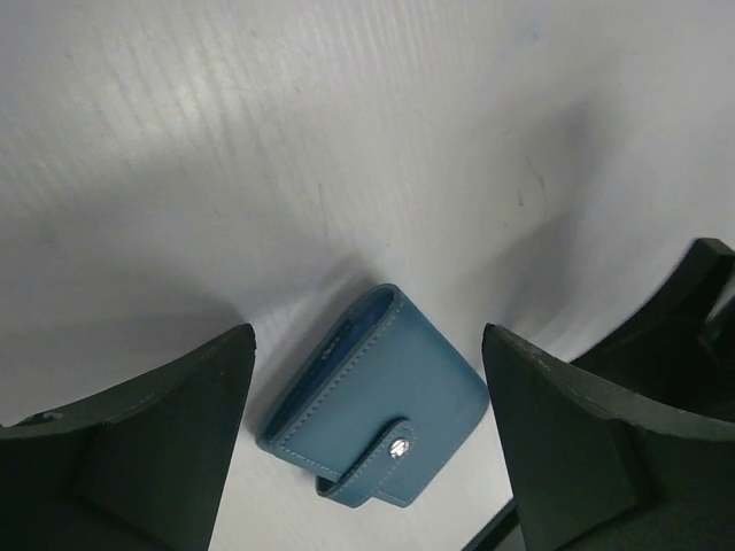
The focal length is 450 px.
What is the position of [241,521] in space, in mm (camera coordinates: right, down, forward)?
(-54, 96, 184)

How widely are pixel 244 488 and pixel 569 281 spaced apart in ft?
0.684

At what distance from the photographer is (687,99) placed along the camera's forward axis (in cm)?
27.8

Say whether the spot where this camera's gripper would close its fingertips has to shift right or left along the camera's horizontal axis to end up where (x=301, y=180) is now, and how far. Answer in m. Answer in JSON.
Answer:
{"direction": "left", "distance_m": 0.021}

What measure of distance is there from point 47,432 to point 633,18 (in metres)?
0.275

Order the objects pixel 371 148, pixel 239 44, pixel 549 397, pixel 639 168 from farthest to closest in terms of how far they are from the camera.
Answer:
pixel 639 168
pixel 371 148
pixel 239 44
pixel 549 397

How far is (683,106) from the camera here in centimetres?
27.8

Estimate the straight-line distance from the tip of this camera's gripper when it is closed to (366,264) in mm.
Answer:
34

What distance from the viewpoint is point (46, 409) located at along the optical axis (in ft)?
0.407

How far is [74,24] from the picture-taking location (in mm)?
99

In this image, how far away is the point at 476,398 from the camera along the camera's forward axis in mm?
222

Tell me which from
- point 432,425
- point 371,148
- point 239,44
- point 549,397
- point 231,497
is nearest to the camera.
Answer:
point 549,397

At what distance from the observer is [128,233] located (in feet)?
0.395

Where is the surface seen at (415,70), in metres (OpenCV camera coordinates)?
(0.015, -0.074, 0.154)

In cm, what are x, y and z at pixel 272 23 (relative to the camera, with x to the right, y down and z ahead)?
(-2.7, -7.2, 12.2)

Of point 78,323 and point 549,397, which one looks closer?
point 549,397

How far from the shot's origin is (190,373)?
101 millimetres

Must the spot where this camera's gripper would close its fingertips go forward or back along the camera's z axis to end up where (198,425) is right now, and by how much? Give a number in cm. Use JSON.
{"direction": "back", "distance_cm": 4.5}

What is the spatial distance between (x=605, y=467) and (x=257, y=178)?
0.114 m

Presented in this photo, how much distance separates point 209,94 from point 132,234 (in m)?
0.043

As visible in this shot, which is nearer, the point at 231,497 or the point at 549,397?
the point at 549,397

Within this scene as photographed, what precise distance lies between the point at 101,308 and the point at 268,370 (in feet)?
0.196

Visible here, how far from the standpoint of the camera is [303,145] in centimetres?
14.0

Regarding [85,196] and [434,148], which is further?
[434,148]

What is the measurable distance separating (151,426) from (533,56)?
192mm

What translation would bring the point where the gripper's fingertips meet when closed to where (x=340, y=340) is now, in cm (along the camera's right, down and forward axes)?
(-1.0, 0.3, 1.8)

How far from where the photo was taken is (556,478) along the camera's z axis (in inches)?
3.61
